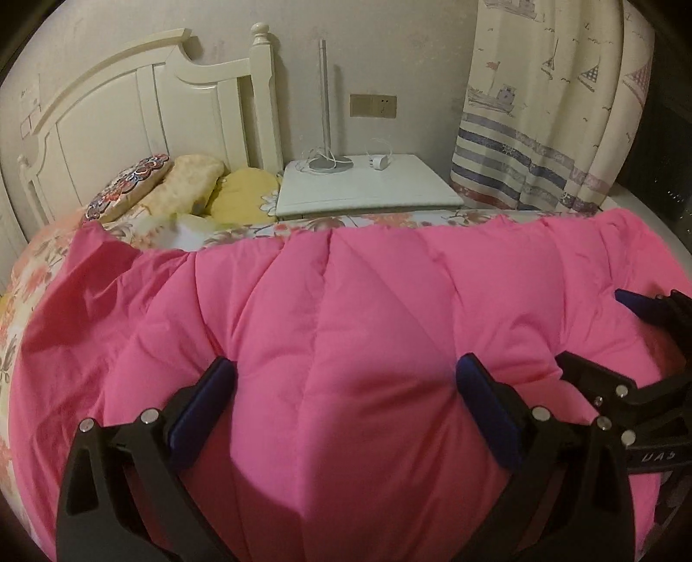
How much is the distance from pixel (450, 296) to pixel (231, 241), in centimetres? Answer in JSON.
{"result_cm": 27.1}
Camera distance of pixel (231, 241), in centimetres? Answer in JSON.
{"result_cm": 30.7}
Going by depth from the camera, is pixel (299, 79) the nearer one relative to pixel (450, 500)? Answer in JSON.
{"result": false}
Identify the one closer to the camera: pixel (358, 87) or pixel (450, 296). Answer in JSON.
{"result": "pixel (450, 296)"}
